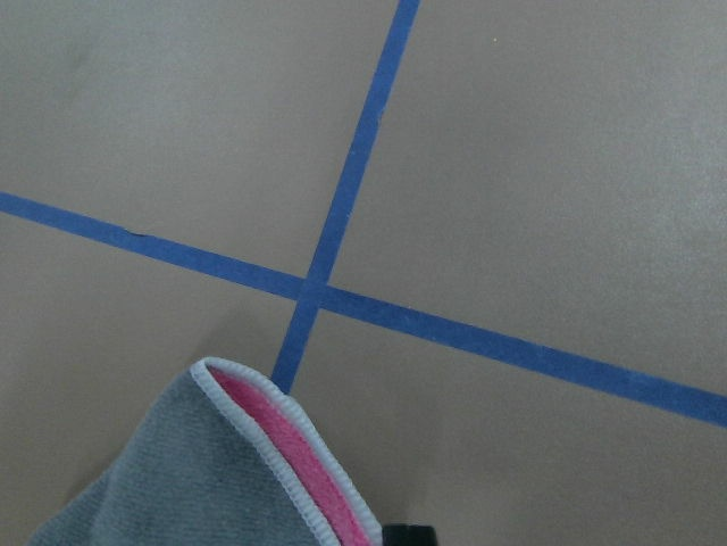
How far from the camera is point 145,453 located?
0.649 ft

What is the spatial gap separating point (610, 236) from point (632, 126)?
4.7 cm

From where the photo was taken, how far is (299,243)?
22.7 cm

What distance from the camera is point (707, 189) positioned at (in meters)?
0.19

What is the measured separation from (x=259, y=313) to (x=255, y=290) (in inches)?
0.41

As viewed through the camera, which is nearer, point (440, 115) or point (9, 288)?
point (440, 115)

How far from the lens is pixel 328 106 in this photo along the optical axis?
24.2 centimetres

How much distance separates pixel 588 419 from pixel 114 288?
208 millimetres

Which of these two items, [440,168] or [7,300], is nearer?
[440,168]

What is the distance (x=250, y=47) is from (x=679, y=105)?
19.5 centimetres

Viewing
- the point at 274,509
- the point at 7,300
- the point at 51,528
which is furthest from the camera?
the point at 7,300

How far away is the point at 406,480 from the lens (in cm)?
19.1

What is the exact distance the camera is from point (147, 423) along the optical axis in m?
0.20

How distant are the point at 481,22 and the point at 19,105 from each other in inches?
9.86

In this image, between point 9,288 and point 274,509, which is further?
point 9,288

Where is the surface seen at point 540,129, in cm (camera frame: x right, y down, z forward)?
(7.2, -5.8, 21.5)

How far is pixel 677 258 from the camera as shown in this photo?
0.623 ft

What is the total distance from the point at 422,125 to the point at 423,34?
4.7 cm

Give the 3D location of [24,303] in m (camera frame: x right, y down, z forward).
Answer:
(-0.164, 0.015, 0.253)

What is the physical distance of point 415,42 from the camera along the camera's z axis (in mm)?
240

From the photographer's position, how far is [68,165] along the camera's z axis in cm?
27.0

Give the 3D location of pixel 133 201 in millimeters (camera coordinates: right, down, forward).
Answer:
(-111, -33, 254)

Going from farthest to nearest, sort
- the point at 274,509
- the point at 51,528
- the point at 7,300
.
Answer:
the point at 7,300 → the point at 51,528 → the point at 274,509
